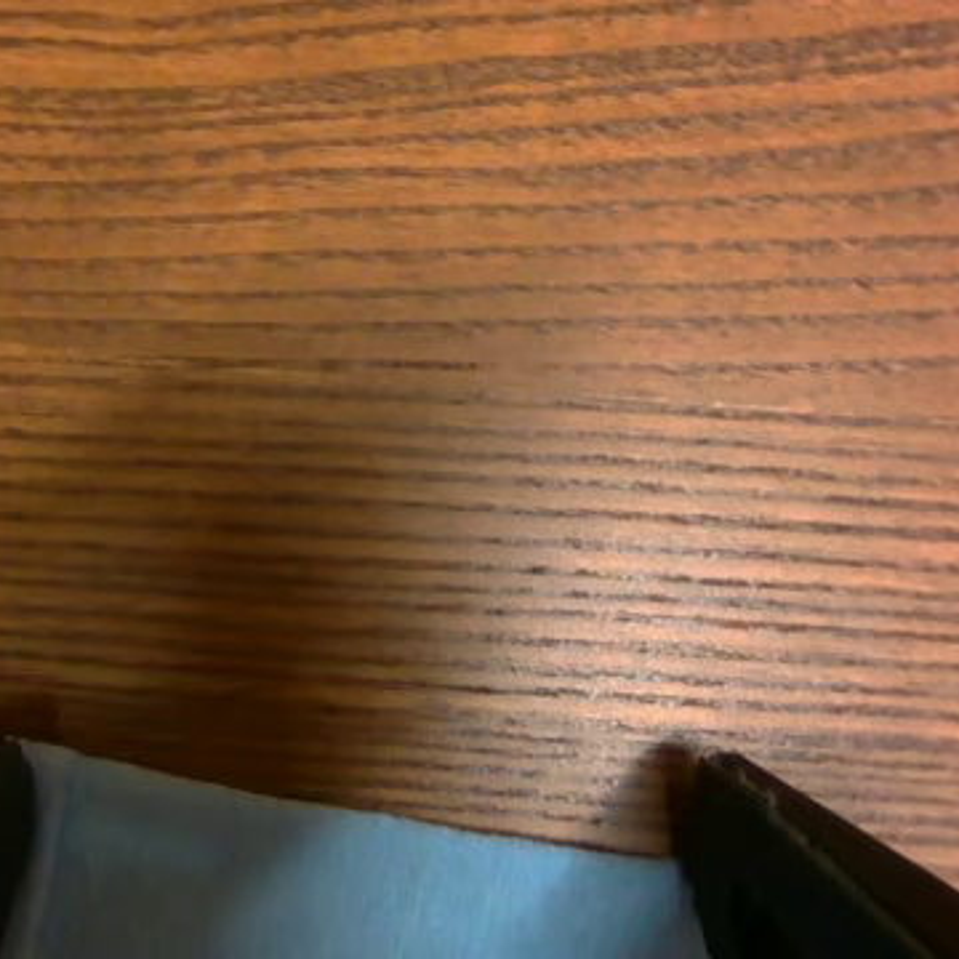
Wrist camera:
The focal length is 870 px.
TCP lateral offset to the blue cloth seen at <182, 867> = 20 mm left
